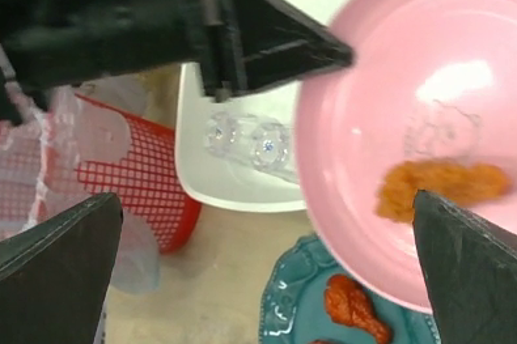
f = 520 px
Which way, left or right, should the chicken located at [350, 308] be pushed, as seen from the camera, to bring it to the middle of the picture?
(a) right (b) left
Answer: (b)
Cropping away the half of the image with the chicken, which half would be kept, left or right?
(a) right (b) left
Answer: (b)
